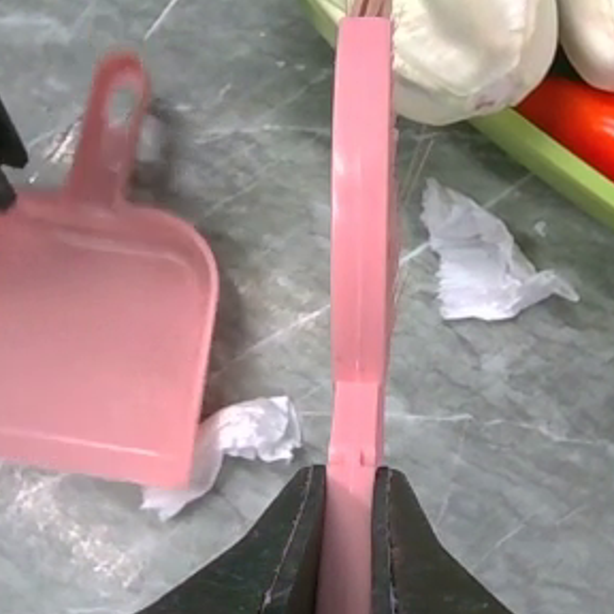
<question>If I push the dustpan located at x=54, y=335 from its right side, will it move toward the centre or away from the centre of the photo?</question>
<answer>away from the centre</answer>
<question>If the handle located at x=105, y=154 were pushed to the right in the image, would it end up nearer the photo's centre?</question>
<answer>yes</answer>
